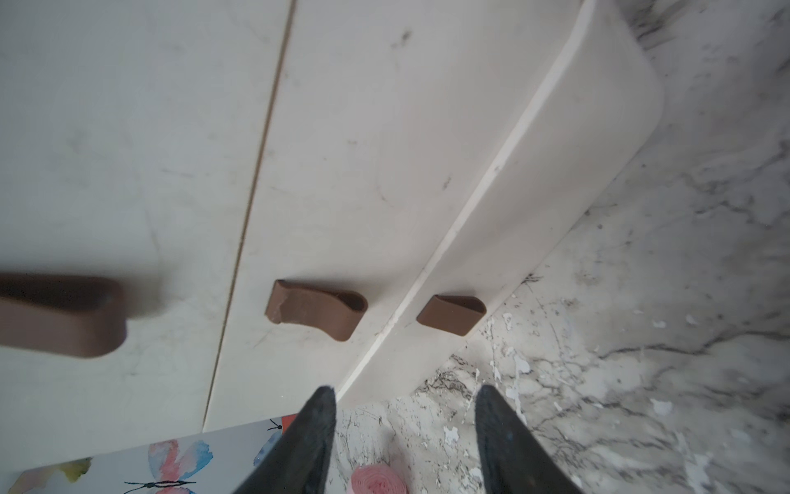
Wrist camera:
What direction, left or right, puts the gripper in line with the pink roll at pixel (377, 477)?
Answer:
Left
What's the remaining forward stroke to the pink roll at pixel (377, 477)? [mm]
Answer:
66 mm
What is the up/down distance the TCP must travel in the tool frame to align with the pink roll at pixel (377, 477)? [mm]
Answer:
184 mm down
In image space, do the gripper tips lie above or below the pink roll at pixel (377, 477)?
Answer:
Above
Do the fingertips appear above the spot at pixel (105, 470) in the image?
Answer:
Yes
